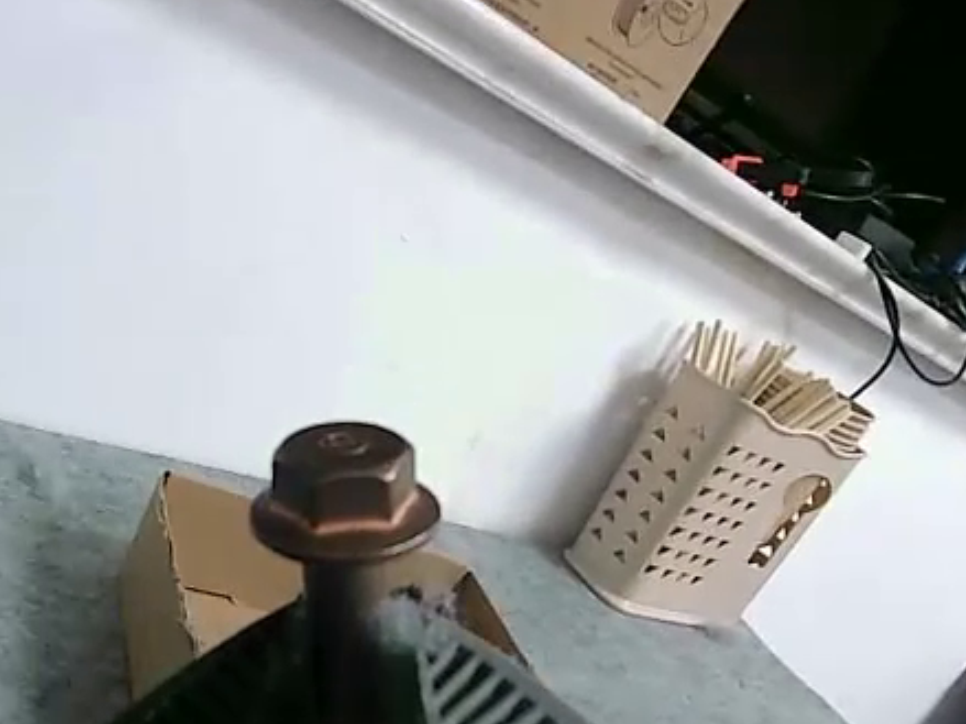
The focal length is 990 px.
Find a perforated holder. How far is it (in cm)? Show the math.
Location: (718, 489)
Edge pixels: (647, 615), (766, 417)
Size in pixels = sqrt((766 - 647)^2 + (615 - 417)^2) = 231 px
True size: about 15.7 cm
Depth = focal length * true size / size in pixels = 990 * 15.7 / 231 = 67.3 cm
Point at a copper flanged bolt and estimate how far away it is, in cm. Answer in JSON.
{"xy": [346, 505], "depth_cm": 10.8}
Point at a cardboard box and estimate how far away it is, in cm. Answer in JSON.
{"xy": [194, 538], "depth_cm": 41.3}
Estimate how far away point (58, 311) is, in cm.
47.5
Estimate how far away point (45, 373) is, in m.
0.488
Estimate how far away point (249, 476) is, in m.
0.572
